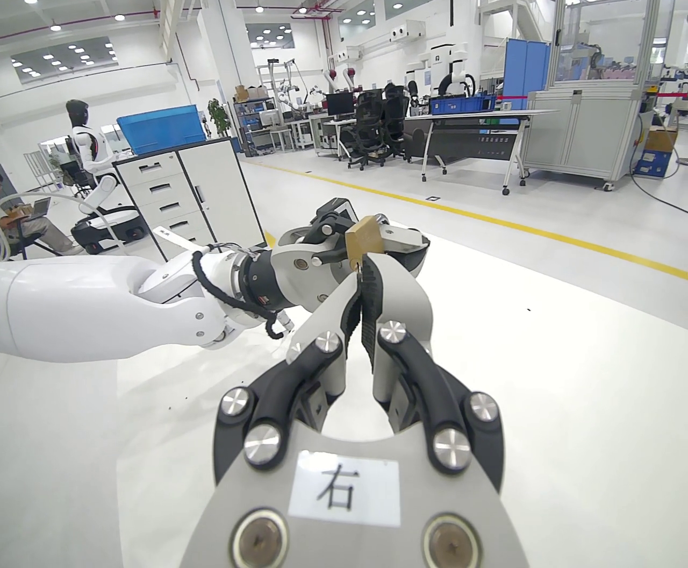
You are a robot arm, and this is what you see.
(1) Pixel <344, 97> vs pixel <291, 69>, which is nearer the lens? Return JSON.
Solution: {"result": "pixel <344, 97>"}
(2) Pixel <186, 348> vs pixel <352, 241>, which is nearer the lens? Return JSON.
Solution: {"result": "pixel <352, 241>"}
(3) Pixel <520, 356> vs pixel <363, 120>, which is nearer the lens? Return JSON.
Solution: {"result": "pixel <520, 356>"}
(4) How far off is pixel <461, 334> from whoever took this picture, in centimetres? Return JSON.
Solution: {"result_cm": 32.8}
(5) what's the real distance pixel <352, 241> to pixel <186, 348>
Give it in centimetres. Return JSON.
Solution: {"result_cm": 37.4}
